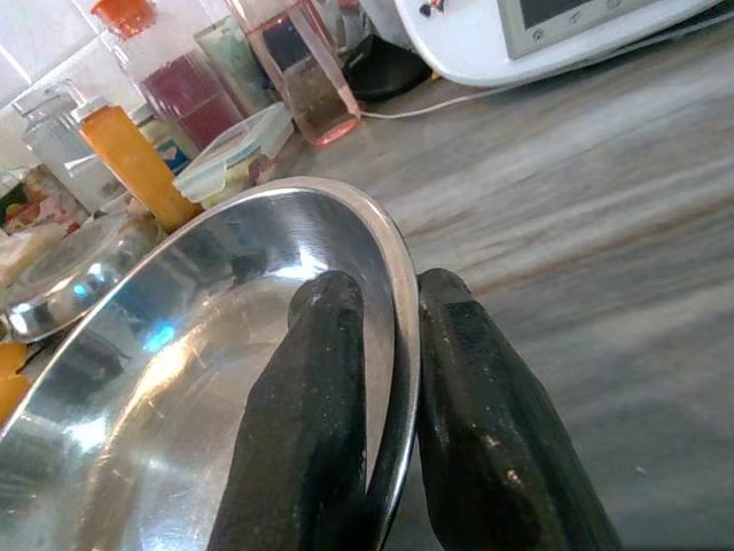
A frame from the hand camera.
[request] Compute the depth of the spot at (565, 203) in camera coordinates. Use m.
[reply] 0.201 m
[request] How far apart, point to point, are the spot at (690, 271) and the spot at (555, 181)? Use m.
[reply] 0.084 m
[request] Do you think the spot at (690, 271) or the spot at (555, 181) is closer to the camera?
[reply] the spot at (690, 271)
